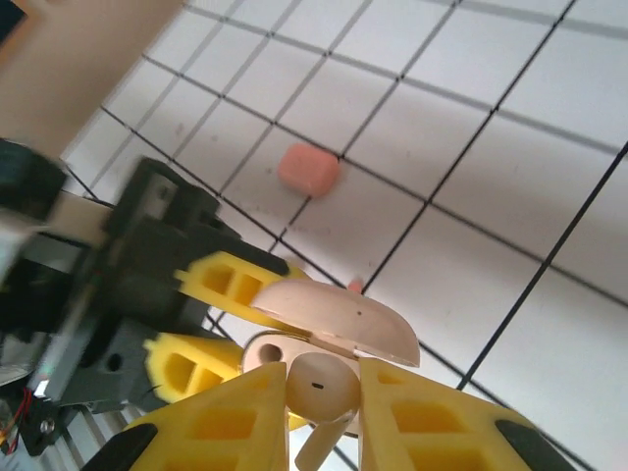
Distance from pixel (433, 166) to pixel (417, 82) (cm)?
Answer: 9.5 centimeters
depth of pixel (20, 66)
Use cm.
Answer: 54.6 centimeters
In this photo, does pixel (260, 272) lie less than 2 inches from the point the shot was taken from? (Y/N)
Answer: N
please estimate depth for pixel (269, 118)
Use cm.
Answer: 43.5 centimeters
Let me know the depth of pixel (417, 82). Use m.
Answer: 0.374 meters
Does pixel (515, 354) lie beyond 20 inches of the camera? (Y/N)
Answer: N
